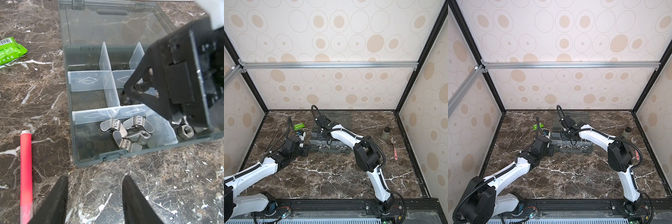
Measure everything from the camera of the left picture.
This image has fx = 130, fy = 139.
Let me know the depth of the green packet seen at (0, 52). Approx. 24.1 cm.
To grab the lid seen at (110, 25), do I steer left or right? Right.
4 cm forward along the gripper axis — would that still leave it short of the red pen seen at (26, 174)? Yep.
Is the red pen seen at (26, 174) left or right of the robot hand? Left.
